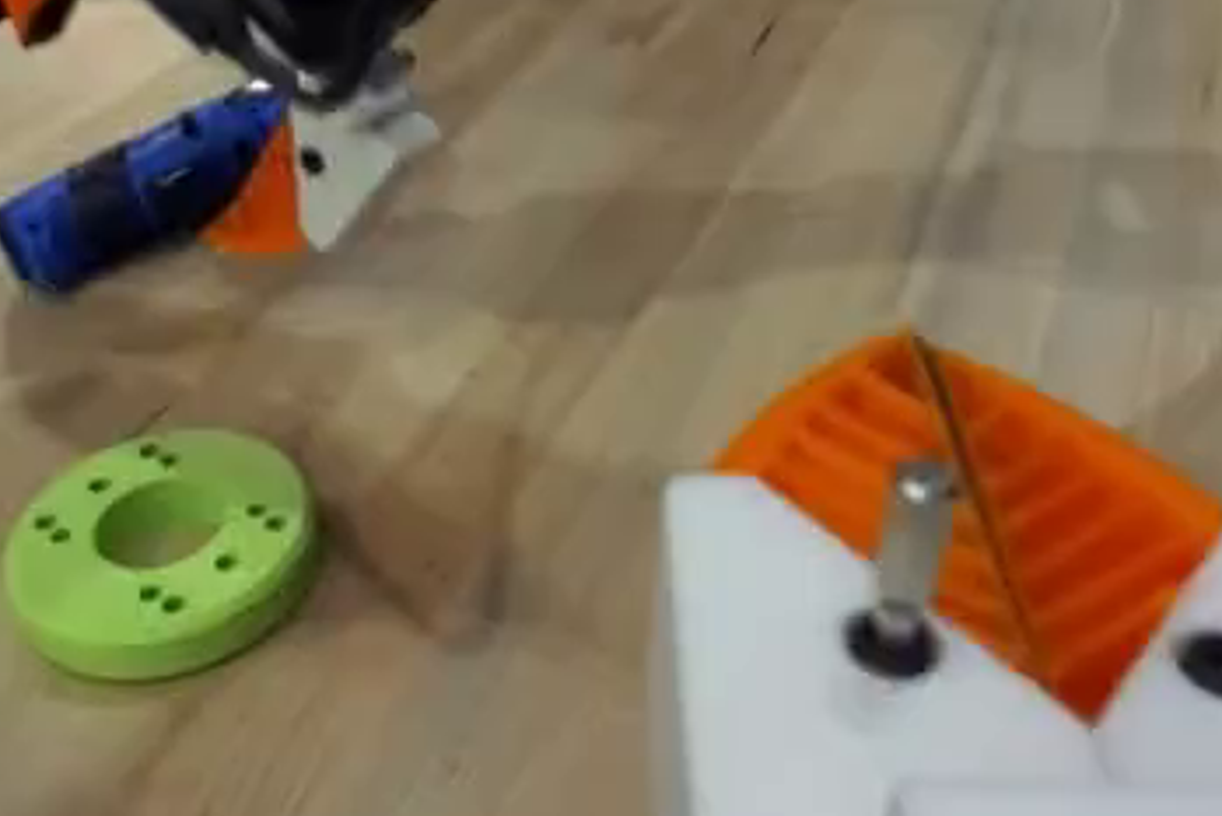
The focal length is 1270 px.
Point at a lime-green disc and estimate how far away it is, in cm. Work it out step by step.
Location: (131, 618)
Edges: (8, 594), (310, 519)
Size in pixels = √((310 - 8)² + (594 - 519)²) = 311 px
True size ≈ 8.4 cm
Depth = focal length × true size / size in pixels = 1270 × 8.4 / 311 = 34.3 cm
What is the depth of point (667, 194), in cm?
56.6
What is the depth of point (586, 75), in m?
0.669
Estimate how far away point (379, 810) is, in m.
0.321
